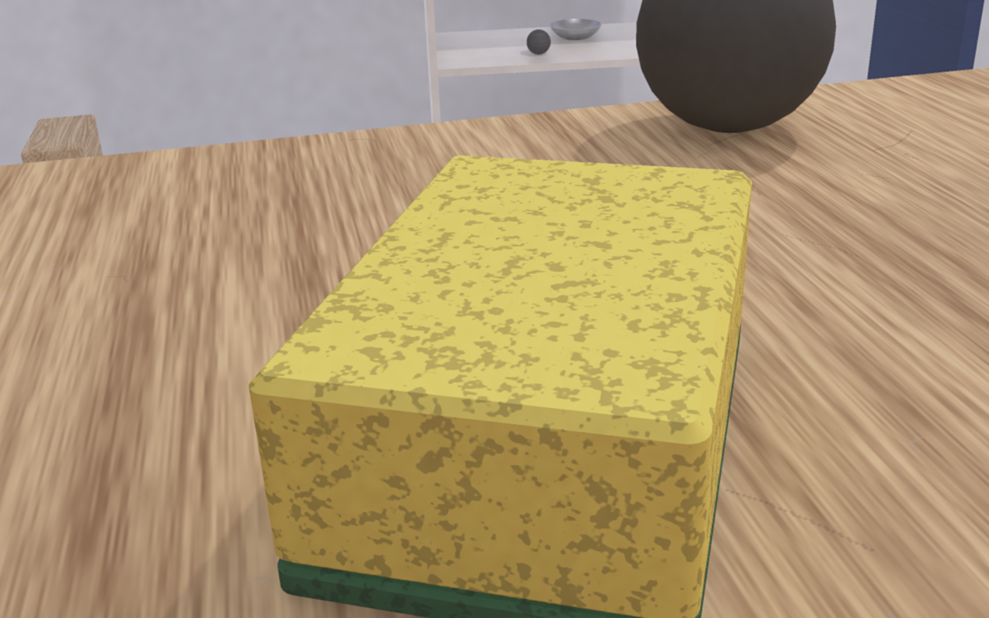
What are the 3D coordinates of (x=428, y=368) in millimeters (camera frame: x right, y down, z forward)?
(-10, 9, 158)

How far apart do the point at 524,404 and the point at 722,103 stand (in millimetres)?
231

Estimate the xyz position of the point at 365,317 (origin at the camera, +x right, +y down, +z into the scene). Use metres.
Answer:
(-0.021, 0.001, 0.173)

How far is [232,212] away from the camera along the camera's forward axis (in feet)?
1.081

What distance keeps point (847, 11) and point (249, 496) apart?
265.2cm

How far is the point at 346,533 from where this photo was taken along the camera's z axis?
0.541ft

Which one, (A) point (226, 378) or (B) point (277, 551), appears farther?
(A) point (226, 378)

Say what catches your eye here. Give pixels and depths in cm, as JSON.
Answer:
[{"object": "sponge", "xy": [515, 398], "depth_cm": 15.0}]

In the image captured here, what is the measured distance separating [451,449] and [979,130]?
293 mm

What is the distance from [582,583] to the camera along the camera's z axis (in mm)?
157

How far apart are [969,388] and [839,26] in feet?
8.468

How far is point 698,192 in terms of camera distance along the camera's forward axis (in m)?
0.218

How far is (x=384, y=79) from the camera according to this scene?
2568 mm

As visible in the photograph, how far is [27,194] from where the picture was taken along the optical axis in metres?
0.350

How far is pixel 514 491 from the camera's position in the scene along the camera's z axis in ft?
0.502

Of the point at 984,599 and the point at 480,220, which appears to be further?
the point at 480,220

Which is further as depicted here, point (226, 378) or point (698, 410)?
point (226, 378)

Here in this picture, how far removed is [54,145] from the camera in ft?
5.355
